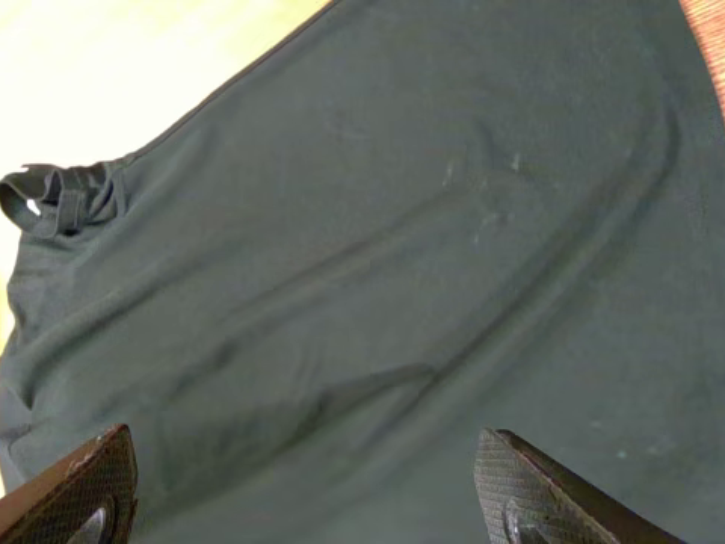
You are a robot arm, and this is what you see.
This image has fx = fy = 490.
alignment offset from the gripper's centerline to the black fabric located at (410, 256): 5.8 centimeters to the right, then 5.0 centimeters down
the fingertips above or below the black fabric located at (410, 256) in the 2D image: below
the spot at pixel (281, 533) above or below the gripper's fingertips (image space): below
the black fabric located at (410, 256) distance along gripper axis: 21.6 centimeters
